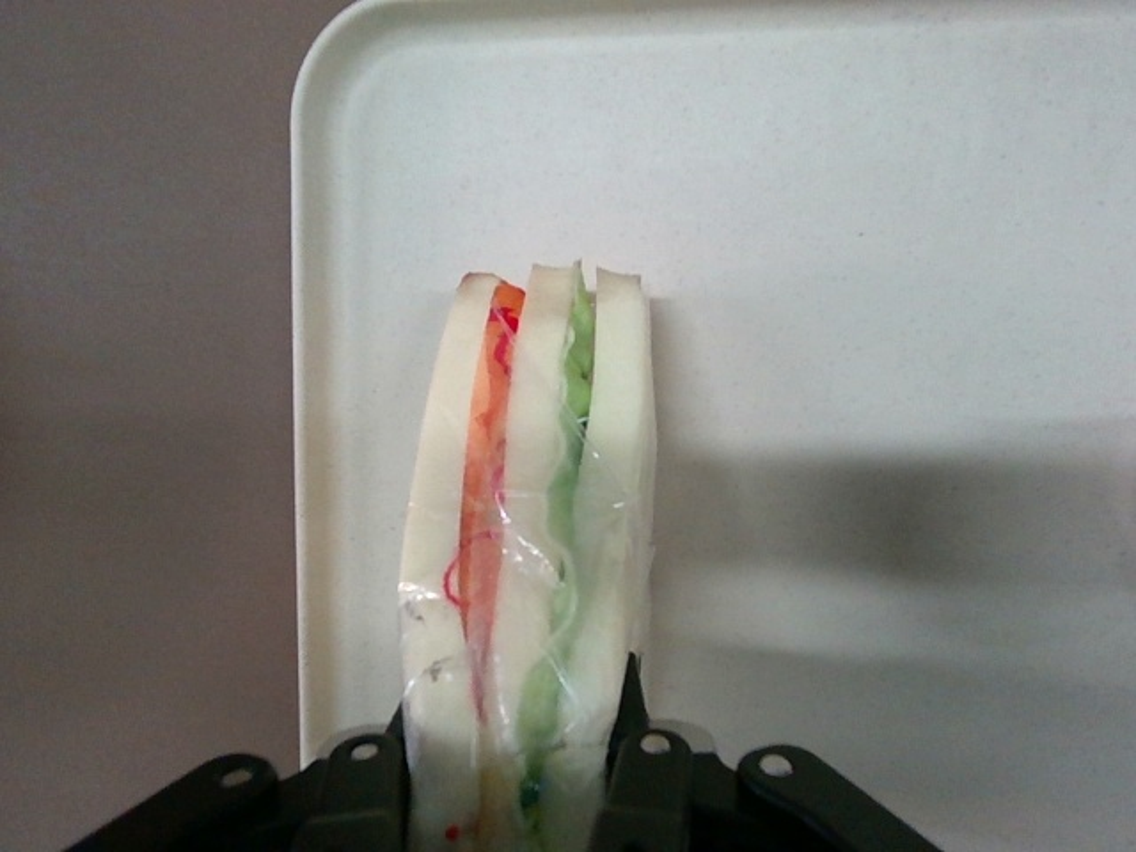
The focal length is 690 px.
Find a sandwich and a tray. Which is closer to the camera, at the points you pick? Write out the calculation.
Sandwich: pixel (526, 540), depth ≈ 13.5 cm
Tray: pixel (870, 203), depth ≈ 17.3 cm
Comparison: 13.5 < 17.3
Closer: sandwich
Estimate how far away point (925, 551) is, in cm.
18.1
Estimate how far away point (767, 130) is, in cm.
17.6
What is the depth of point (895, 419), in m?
0.178
